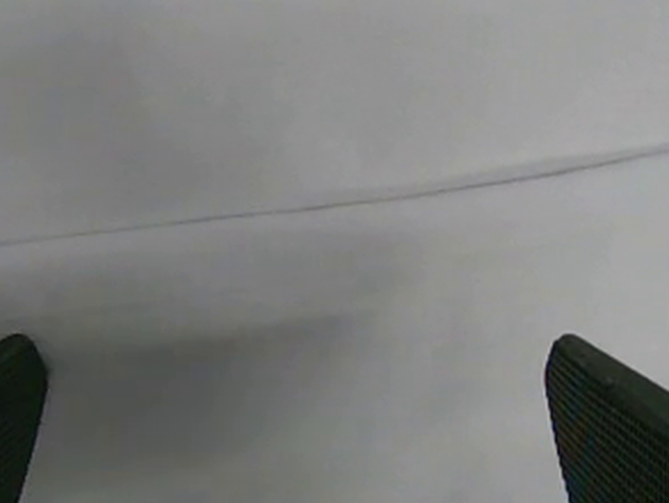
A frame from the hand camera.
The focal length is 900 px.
Input: How far off is the surface at [619, 170] from whoever took this picture?
Output: ~201 mm
Input: I want to know how far the surface at [117, 350] is from the camera.
Output: ~160 mm
Input: How far does the camera sit from the surface at [181, 465]?
Output: ~168 mm
